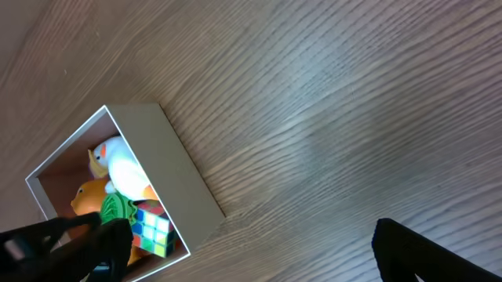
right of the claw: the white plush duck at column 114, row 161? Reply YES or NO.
NO
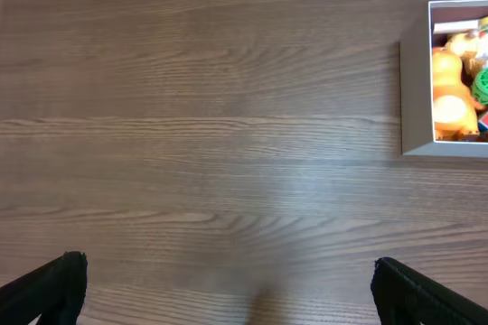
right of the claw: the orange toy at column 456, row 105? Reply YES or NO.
YES
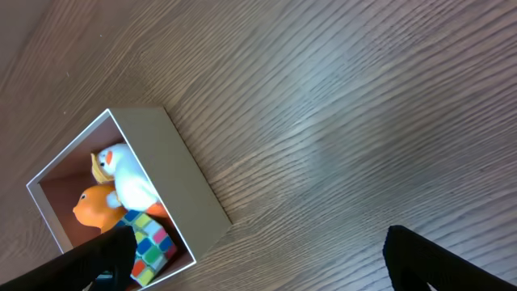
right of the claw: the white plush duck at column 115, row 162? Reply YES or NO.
NO
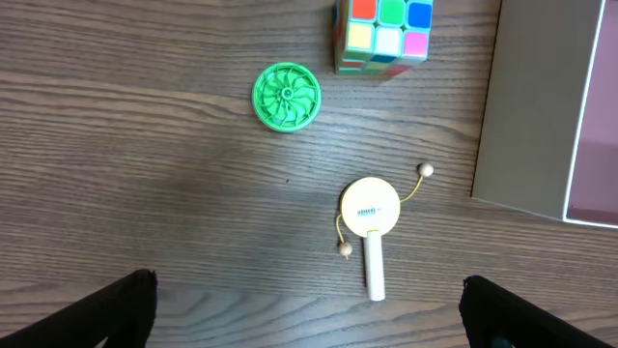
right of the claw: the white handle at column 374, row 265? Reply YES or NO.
YES
